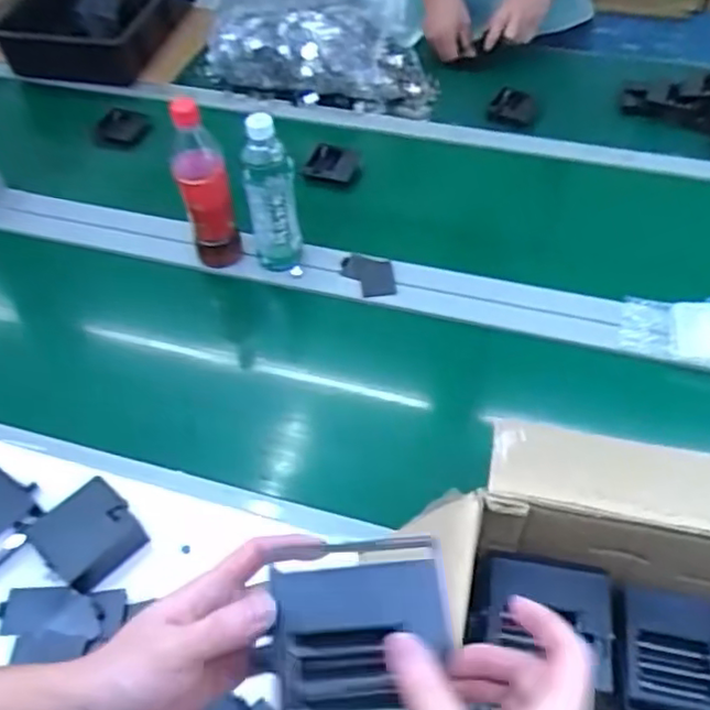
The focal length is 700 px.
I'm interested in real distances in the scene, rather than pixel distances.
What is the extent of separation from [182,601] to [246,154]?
63.0 centimetres

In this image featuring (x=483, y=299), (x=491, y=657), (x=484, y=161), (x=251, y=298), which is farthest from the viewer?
(x=484, y=161)

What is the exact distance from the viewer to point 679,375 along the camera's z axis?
0.871 metres

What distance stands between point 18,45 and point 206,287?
687mm

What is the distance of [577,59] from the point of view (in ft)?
4.190

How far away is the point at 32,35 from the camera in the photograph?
1.308 m

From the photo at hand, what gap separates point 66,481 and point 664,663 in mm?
634

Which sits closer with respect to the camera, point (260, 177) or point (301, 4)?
point (260, 177)

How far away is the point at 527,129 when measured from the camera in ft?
3.893

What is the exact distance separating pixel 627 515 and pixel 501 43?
1.059 metres

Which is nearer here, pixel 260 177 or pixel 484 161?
pixel 260 177

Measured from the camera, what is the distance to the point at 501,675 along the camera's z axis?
1.185 feet

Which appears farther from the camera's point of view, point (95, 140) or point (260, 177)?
point (95, 140)

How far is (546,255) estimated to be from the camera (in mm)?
1243

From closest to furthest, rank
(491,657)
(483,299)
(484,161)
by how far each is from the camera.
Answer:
(491,657)
(483,299)
(484,161)

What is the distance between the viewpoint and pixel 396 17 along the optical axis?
4.146ft

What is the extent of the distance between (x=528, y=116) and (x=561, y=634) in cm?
106.6

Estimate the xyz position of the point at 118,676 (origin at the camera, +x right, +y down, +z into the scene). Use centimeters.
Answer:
(-11.8, 16.0, 34.7)

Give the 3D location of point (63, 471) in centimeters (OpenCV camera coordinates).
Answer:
(-33.5, 13.4, 80.2)

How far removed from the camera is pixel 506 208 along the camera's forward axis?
1.217m

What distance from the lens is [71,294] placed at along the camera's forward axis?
4.426 feet

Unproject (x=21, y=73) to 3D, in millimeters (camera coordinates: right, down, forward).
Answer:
(-659, -557, 1378)

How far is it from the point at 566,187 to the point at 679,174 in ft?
0.575
